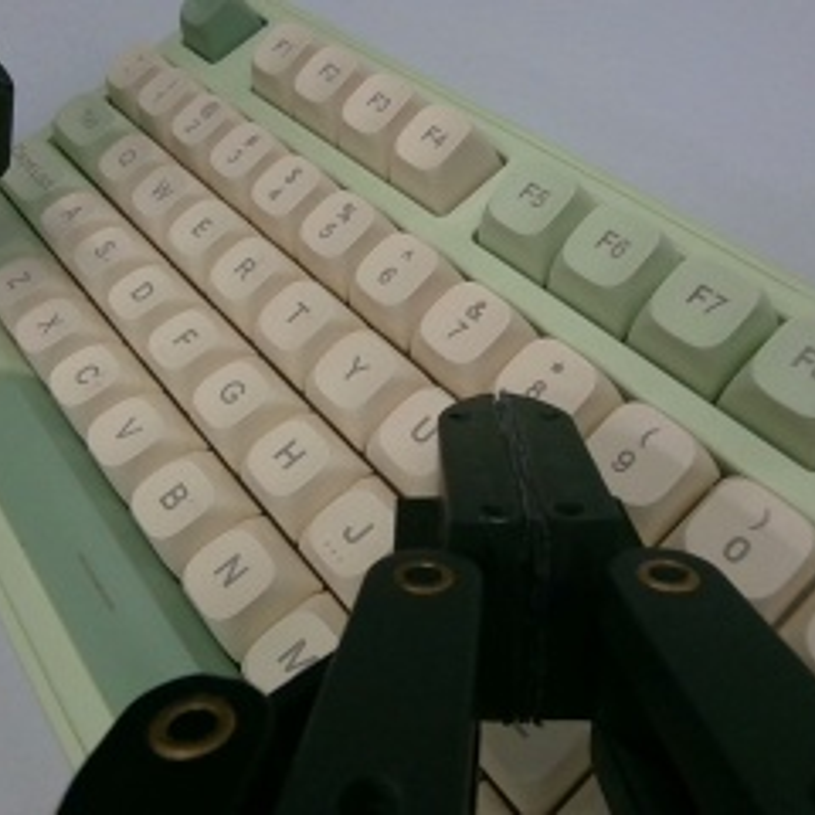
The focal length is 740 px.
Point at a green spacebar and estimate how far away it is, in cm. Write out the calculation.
Pixel: (140, 636)
Edge pixels: (37, 571), (127, 510)
Apparent size = √((127 - 37)² + (571 - 510)²) = 109 px
True size ≈ 1.8 cm
Distance from the camera = focal length · true size / apparent size = 740 · 1.8 / 109 = 12.2 cm
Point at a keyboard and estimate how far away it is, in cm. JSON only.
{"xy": [283, 252], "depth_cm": 15.8}
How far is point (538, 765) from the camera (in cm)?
8.5
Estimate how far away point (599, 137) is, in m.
0.20
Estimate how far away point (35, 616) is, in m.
0.13
